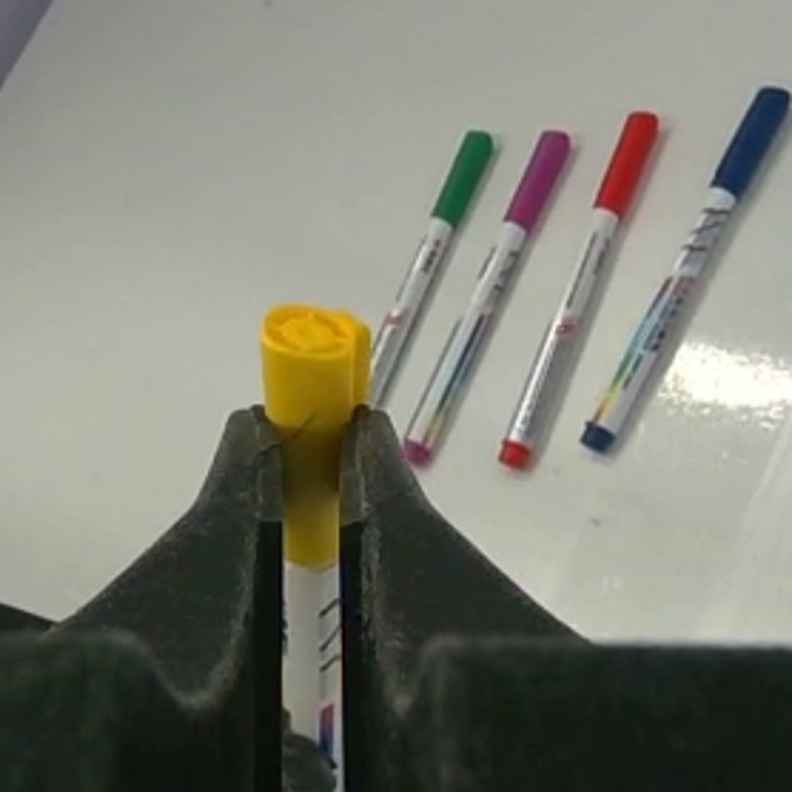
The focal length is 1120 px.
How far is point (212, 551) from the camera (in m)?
0.096
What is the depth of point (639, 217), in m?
0.408
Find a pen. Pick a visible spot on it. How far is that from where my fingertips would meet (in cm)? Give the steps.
Where the fingertips would meet: pixel (314, 436), depth ~ 15.0 cm
Pen: pixel (636, 371), depth ~ 37.4 cm
Ahead = object depth - fingertip depth = 37.4 - 15.0 = 22.4 cm
Right of the fingertips ~ 10.6 cm
Down from the fingertips ~ 0.3 cm
Distance = sqrt(ahead**2 + right**2 + down**2) = sqrt(22.4**2 + 10.6**2 + 0.3**2) = 24.8 cm
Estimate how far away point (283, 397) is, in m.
0.136
